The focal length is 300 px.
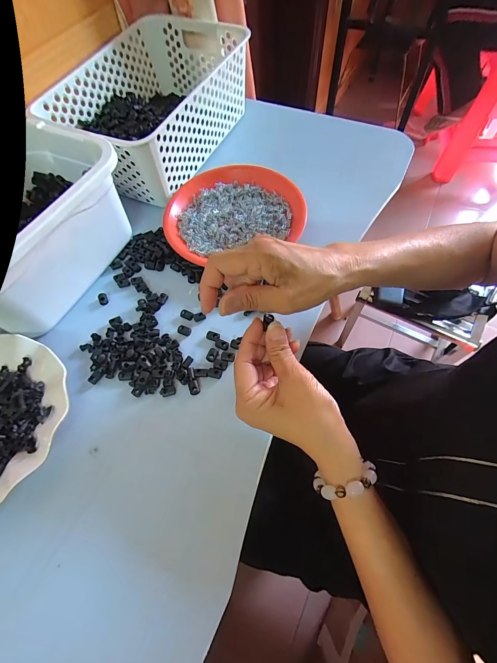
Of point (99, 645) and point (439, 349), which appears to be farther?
point (439, 349)

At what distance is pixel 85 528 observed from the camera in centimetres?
27.4

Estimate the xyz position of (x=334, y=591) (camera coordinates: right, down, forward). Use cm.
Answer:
(11.8, 35.5, 41.2)

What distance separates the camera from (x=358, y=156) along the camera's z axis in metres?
0.59

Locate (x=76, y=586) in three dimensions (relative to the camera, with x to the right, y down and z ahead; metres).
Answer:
(-0.144, 0.213, 0.253)

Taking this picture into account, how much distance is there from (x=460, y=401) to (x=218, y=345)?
26.4 centimetres

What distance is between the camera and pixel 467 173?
1.30 meters

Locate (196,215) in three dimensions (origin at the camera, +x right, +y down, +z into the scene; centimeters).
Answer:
(-7.5, -16.7, 43.9)

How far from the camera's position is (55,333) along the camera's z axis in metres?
0.38

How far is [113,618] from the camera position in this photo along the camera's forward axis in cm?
24.4

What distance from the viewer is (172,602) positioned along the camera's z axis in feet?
0.82

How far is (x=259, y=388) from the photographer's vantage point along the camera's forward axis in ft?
0.84

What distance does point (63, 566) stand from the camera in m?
0.26

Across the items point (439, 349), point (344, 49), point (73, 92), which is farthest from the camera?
point (344, 49)

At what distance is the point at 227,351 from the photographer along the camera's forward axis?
353 millimetres

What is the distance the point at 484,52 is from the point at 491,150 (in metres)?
0.34

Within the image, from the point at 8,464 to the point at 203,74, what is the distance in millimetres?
645

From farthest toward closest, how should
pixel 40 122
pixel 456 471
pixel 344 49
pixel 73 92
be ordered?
pixel 344 49 → pixel 73 92 → pixel 40 122 → pixel 456 471

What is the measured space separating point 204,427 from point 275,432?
94mm

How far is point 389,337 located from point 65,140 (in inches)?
38.38

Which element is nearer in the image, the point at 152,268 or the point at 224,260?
the point at 224,260

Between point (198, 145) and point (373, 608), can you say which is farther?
point (198, 145)

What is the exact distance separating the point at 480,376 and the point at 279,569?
376 millimetres
